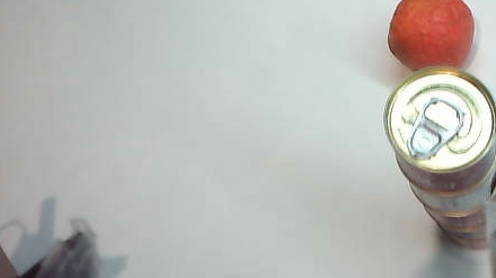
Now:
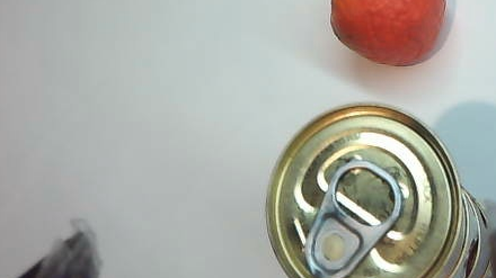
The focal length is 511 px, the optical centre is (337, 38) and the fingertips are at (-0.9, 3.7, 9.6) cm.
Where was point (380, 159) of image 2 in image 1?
[452, 98]
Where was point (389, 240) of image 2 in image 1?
[454, 141]
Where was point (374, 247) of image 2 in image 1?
[446, 143]
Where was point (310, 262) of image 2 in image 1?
[410, 149]
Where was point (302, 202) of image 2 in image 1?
[404, 118]
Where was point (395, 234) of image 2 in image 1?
[458, 138]
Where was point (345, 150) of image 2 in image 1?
[430, 93]
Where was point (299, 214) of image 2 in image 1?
[402, 124]
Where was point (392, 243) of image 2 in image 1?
[456, 143]
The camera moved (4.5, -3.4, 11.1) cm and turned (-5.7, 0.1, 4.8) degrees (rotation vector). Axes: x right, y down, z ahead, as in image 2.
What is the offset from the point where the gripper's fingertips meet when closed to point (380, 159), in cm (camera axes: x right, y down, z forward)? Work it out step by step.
Match in image 1: (452, 98)
Lens distortion: small
Without the rotation = (452, 98) rotated by (5.7, -0.1, -4.8) degrees = (453, 37)
Parallax in y = 37 - 159 = -122 px
Pixels from centre = 37 - 38 = -1 px
Depth = (focal length · move down - pixels from centre · move ahead) / parallax = (511 · (-3.4) - (-1) · 11.1) / (-122) = (-1737.4 - (-11.1)) / (-122) = -1726.3 / (-122) = 14.2 cm
Right of the camera = (x - centre x) · depth / focal length = (380 - 337) · 14.2 / 511 = 1.2 cm
Down from the camera = (y - centre y) · depth / focal length = (159 - 38) · 14.2 / 511 = 3.4 cm
Offset = (right, down, depth) - fingertips = (1.2, 3.4, 14.2) - (-0.9, 3.7, 9.6) = (2.1, -0.3, 4.6) cm
Is that point where the fingertips would close? no
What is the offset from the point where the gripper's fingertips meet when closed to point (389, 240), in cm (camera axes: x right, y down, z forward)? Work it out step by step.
Match in image 1: (454, 141)
Lens distortion: small
Without the rotation = (454, 141) rotated by (5.7, -0.1, -4.8) degrees = (457, 79)
Parallax in y = 79 - 240 = -161 px
Pixels from centre = 79 - 38 = 41 px
Depth = (focal length · move down - pixels from centre · move ahead) / parallax = (511 · (-3.4) - 41 · 11.1) / (-161) = (-1737.4 - 455.1) / (-161) = -2192.5 / (-161) = 13.6 cm
Right of the camera = (x - centre x) · depth / focal length = (389 - 337) · 13.6 / 511 = 1.4 cm
Down from the camera = (y - centre y) · depth / focal length = (240 - 38) · 13.6 / 511 = 5.4 cm
Offset = (right, down, depth) - fingertips = (1.4, 5.4, 13.6) - (-0.9, 3.7, 9.6) = (2.3, 1.7, 4.0) cm
Is that point where the fingertips would close? no
